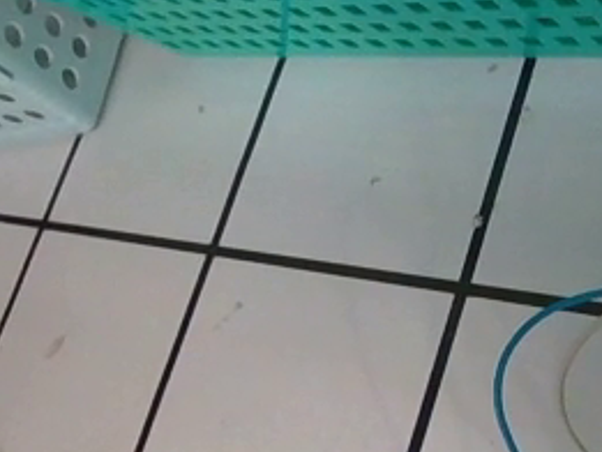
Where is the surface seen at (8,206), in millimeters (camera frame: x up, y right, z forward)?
(9, -130, 403)

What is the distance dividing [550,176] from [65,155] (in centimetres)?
22.0

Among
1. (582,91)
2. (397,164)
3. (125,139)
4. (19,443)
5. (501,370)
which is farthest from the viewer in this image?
(125,139)

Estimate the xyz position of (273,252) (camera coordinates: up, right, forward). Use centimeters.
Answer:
(-0.9, -0.9, 30.6)

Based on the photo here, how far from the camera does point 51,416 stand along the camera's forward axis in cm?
33.4

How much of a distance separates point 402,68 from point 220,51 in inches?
3.10

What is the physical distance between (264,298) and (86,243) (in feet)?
0.323

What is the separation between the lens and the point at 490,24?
251 mm

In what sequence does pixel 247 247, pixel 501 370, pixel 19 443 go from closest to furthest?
pixel 501 370, pixel 247 247, pixel 19 443

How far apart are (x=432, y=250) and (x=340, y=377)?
4.7cm

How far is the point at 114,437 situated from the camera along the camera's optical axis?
0.312 meters

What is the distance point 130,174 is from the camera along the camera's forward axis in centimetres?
36.5

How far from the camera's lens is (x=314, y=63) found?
1.083 ft

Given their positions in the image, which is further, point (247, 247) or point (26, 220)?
point (26, 220)

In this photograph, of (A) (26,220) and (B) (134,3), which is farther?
(A) (26,220)

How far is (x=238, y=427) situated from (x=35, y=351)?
0.361 ft

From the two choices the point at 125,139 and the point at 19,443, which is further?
the point at 125,139

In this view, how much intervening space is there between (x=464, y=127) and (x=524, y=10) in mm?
53

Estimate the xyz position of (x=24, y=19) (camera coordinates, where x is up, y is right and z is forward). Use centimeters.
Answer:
(7.9, -10.6, 35.1)

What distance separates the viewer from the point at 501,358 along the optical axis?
24.3cm

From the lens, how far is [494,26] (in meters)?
0.252

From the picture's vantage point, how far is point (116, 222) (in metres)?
0.358

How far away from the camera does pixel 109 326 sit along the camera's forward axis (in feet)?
1.100
